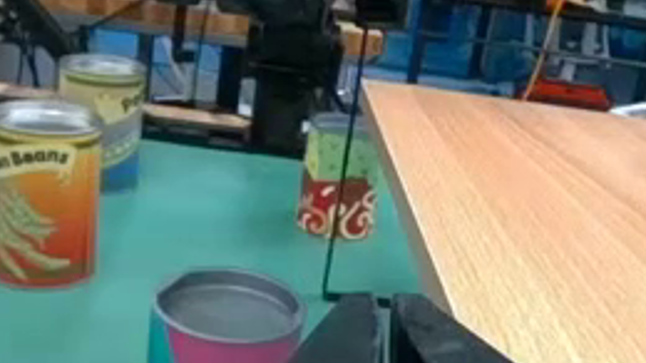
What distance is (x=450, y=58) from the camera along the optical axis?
15.148 ft

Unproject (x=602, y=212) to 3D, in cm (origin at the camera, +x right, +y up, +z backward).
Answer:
(10.0, -1.1, -29.1)

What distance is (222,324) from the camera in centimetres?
31.8

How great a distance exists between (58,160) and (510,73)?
4355mm

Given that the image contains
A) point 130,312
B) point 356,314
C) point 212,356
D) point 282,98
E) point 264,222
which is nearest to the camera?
point 356,314

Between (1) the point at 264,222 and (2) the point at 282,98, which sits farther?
(2) the point at 282,98

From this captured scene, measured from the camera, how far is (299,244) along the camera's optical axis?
586mm

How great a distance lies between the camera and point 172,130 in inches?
31.22

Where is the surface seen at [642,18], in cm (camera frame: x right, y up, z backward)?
(173.8, 88.4, -442.0)

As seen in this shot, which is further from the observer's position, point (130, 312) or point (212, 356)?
point (130, 312)

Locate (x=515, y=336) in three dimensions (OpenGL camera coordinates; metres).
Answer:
(0.046, -0.037, -0.192)

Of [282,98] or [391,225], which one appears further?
[282,98]

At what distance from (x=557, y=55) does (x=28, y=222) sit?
4.283 m

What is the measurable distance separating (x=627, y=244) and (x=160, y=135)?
590mm

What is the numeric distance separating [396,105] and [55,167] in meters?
0.196

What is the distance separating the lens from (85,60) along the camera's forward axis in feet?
2.108

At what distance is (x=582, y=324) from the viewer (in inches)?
7.95

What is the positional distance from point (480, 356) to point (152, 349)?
0.244 metres

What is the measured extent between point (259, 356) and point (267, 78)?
0.472m

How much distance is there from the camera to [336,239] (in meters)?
0.605

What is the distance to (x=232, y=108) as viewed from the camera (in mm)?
872

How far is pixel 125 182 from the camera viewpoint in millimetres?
654

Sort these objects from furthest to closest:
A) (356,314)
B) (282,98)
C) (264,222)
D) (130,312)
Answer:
(282,98) → (264,222) → (130,312) → (356,314)
